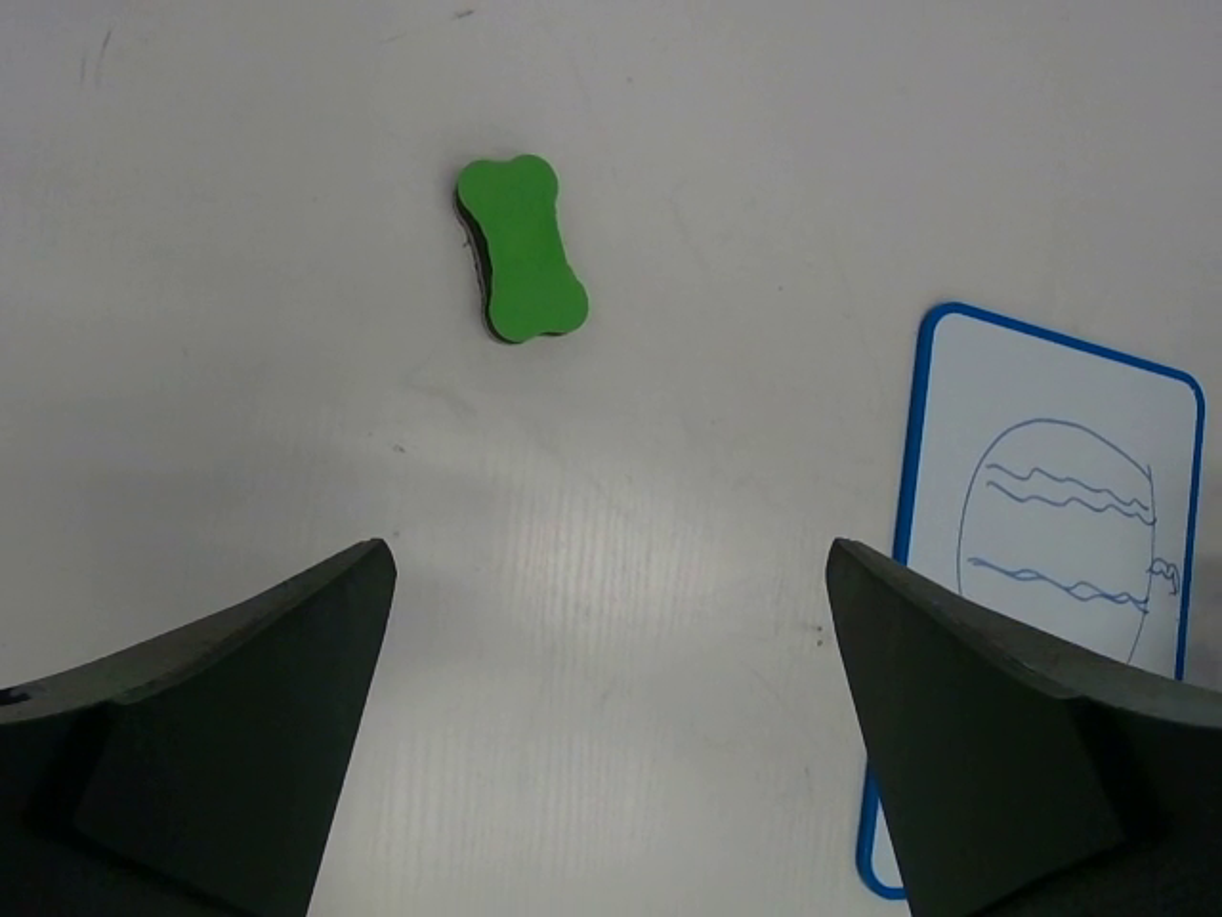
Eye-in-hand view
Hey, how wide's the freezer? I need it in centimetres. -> There isn't a freezer in this view.
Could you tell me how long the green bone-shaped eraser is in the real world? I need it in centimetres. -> 7.1 cm
